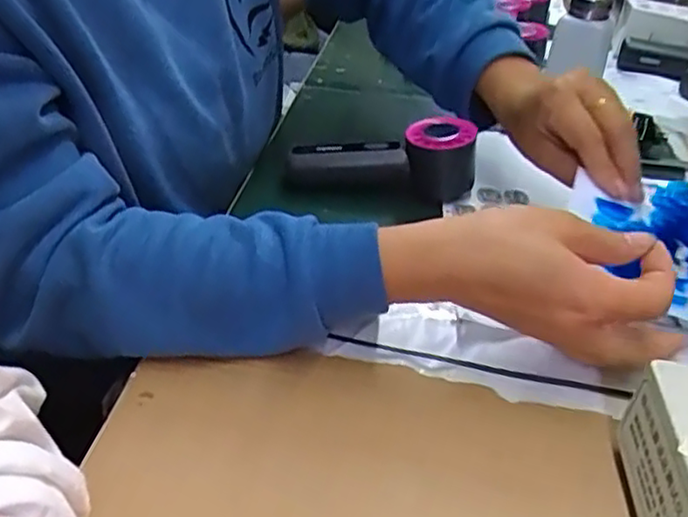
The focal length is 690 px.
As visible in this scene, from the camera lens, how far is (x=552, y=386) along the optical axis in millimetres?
403

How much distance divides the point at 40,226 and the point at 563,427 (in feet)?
1.015

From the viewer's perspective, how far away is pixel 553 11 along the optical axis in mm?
951

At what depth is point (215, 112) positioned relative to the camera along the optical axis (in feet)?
1.675

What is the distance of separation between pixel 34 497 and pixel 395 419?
0.609ft

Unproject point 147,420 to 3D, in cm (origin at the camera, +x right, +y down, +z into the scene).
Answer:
(-10.6, 8.7, 36.9)

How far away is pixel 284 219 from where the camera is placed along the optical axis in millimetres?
389

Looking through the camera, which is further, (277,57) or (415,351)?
(277,57)

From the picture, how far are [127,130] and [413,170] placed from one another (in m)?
0.222

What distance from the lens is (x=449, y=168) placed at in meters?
0.540

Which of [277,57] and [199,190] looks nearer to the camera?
[199,190]

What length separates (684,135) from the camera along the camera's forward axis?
2.347ft

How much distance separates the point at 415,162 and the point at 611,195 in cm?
15.5

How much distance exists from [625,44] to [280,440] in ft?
2.475

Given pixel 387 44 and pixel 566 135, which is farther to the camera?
pixel 387 44

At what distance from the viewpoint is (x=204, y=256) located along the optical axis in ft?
1.210

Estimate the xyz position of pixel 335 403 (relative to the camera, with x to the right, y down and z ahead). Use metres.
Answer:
(-0.005, 0.080, 0.381)

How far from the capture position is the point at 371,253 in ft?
1.186

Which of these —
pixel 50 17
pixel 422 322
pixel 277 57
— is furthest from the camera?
pixel 277 57

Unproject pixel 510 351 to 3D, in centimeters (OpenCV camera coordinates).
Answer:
(10.1, 5.7, 41.8)

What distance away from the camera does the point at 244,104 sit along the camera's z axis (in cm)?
54.0

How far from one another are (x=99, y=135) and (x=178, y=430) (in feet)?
0.613

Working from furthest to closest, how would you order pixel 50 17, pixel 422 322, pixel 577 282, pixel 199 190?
pixel 199 190 → pixel 422 322 → pixel 50 17 → pixel 577 282
